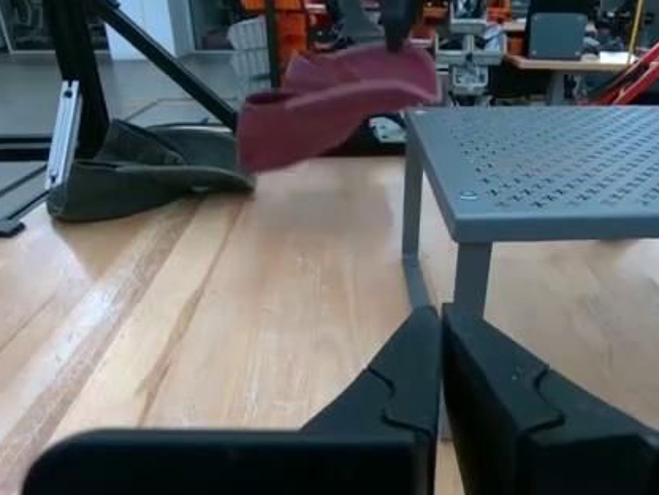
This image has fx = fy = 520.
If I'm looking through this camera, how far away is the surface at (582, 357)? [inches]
13 inches

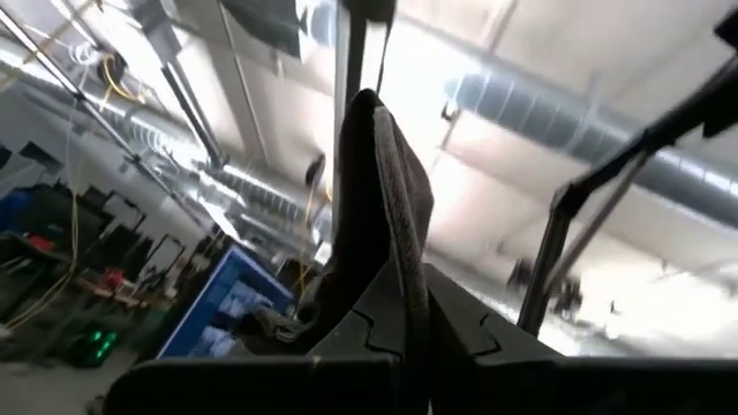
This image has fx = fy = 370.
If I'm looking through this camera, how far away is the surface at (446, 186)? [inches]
131 inches

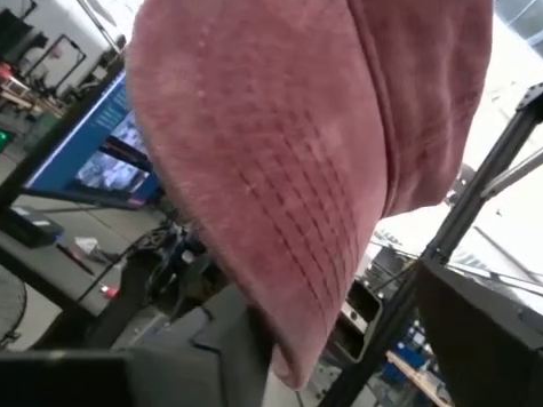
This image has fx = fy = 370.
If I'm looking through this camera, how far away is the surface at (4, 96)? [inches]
169 inches

